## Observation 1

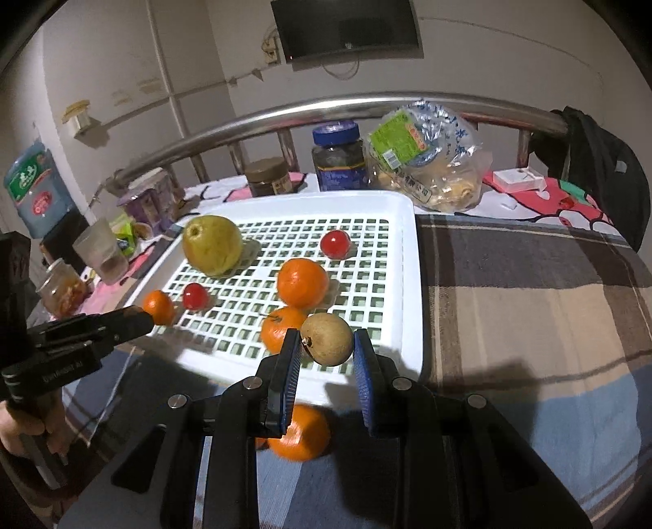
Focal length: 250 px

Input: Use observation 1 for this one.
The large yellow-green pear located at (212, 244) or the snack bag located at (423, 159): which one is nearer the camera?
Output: the large yellow-green pear
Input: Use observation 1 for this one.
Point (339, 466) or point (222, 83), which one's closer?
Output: point (339, 466)
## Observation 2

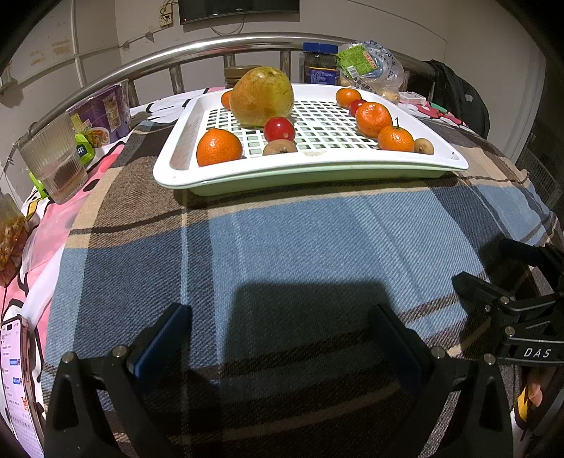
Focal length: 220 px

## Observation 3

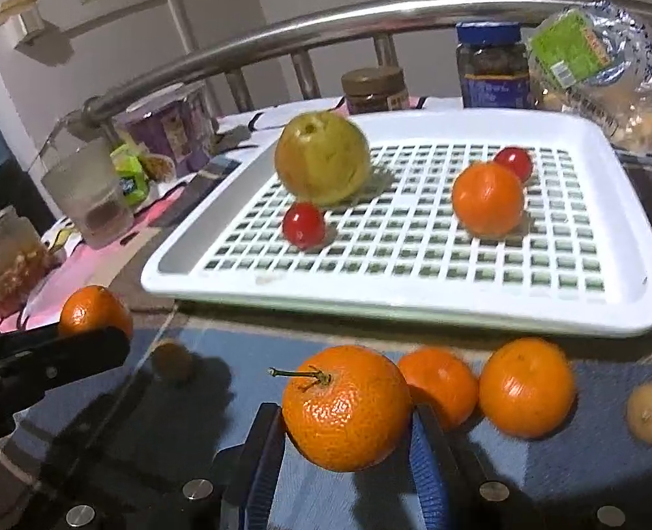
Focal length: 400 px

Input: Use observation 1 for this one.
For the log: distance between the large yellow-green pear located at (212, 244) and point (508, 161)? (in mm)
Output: ~1687 mm
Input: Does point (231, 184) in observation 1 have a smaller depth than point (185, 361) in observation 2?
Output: no
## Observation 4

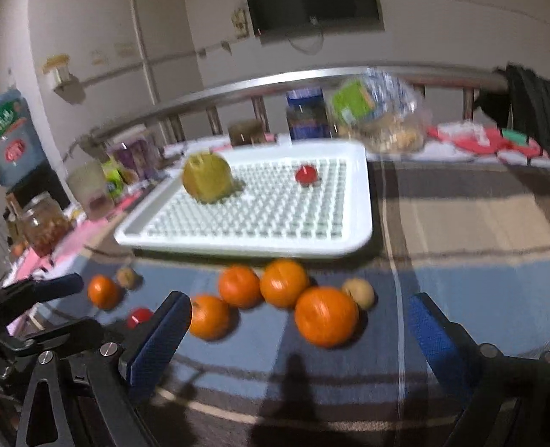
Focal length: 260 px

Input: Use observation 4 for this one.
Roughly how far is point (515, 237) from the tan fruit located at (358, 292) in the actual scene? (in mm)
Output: ~200 mm
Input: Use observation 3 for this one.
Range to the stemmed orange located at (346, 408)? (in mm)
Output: ~100 mm
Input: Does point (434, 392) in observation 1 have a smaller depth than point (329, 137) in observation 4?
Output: yes
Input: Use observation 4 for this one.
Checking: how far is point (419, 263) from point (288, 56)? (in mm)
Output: ~1607 mm
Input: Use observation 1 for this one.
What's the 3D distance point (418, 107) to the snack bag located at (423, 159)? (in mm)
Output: ~73 mm
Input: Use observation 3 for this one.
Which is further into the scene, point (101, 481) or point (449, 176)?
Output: point (449, 176)
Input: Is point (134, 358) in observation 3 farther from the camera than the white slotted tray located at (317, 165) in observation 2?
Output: yes
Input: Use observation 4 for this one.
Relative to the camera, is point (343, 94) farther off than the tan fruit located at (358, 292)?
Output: yes
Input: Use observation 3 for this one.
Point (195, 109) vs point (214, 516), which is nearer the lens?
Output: point (214, 516)
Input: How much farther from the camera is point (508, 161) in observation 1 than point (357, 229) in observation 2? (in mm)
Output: 991 mm
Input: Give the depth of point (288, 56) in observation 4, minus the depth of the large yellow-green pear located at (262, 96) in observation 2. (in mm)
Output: 1225 mm
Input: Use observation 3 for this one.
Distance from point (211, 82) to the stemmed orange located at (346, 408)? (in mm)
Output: ~1443 mm
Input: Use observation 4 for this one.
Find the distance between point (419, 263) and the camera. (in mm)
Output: ~214 mm
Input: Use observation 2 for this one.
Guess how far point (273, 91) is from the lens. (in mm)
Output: ~176 mm
